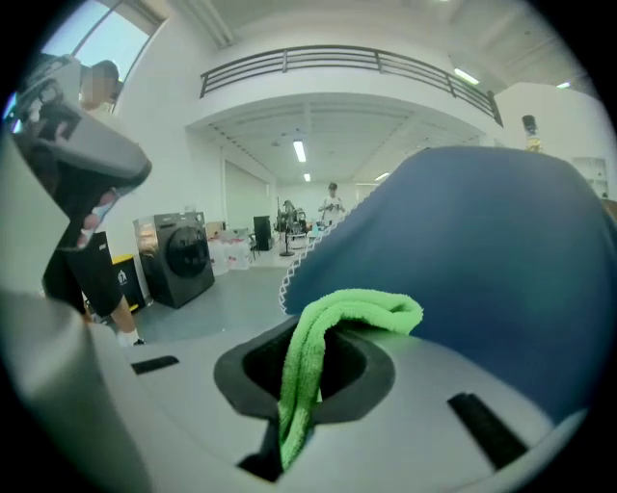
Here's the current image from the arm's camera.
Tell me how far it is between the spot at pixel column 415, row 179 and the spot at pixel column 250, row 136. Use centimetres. 370.5
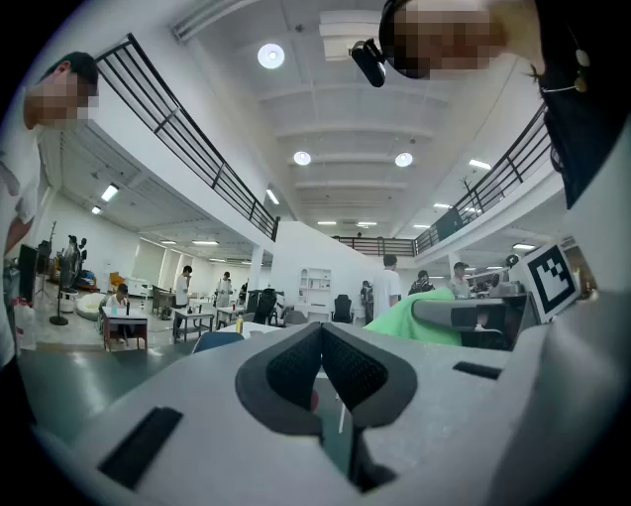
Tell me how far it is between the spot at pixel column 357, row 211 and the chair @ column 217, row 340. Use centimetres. 867.5
